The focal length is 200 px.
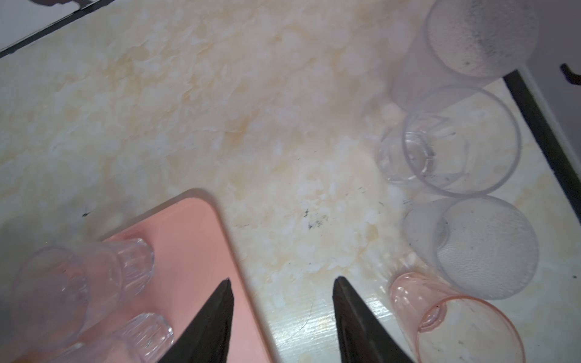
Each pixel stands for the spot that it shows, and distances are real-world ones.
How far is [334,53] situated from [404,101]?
0.106m

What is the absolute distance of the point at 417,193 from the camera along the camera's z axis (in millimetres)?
247

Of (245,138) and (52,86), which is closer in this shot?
(245,138)

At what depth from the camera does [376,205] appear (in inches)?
9.80

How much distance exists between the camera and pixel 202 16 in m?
0.286

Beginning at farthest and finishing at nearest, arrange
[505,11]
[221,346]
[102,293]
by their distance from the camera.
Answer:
1. [102,293]
2. [505,11]
3. [221,346]

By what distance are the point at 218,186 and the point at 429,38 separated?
0.841 feet

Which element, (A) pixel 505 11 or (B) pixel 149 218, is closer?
(A) pixel 505 11

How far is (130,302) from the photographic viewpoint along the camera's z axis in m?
0.266

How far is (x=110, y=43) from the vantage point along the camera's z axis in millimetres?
298

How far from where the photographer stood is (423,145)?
0.249m

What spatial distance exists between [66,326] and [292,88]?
312 millimetres

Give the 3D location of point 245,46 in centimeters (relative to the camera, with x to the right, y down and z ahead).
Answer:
(-6.4, -17.8, 27.7)

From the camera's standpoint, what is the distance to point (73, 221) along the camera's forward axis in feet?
0.931

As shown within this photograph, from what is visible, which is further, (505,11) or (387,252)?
(387,252)

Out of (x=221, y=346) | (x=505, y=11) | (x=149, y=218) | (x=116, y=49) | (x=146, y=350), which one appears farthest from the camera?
(x=116, y=49)

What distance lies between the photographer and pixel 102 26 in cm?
30.1

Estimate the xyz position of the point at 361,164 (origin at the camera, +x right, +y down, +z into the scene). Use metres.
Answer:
(0.086, -0.021, 0.254)

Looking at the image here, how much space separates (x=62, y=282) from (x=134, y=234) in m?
0.100

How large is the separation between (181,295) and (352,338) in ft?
0.842

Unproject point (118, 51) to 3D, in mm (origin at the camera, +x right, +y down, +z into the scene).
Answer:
(-264, -188, 296)

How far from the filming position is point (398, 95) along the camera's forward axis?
0.792 ft

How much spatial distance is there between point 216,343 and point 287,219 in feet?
0.597
